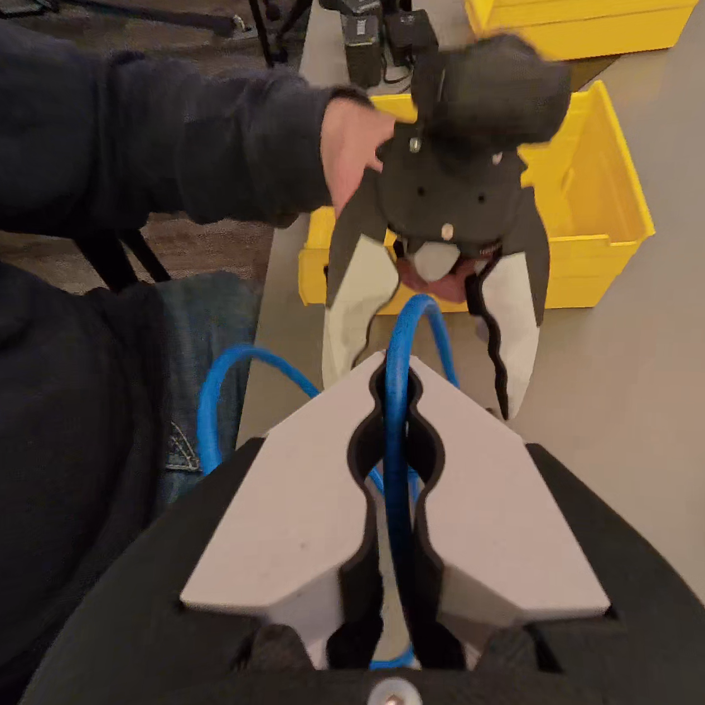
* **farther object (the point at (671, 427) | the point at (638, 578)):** the point at (671, 427)
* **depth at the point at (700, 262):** 17 inches
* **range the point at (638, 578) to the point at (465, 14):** 38 inches
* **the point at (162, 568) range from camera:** 3 inches
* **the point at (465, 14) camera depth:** 31 inches
